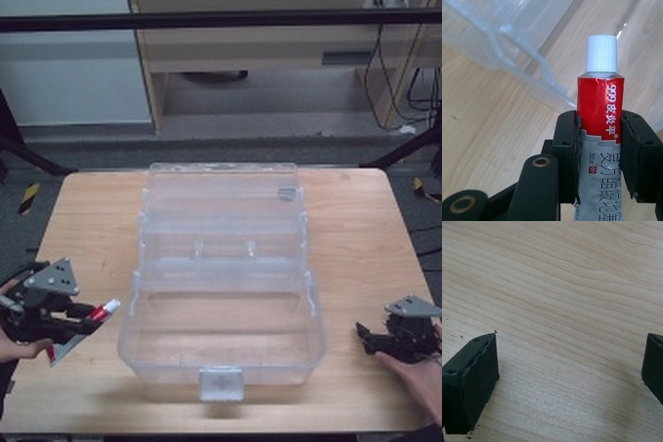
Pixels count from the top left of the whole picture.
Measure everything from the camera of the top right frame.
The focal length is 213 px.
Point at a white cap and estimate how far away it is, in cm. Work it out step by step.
Position in the image: (601, 54)
Edge pixels: (587, 54), (616, 54)
Apparent size = 616 − 587 = 29 px
Actual size ≈ 1.4 cm
Depth = focal length × actual size / apparent size = 213 × 1.4 / 29 = 10.3 cm
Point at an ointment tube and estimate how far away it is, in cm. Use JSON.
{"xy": [598, 104], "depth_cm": 9.5}
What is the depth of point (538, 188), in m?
0.062
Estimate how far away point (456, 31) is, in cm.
31.5
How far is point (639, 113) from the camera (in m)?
0.273
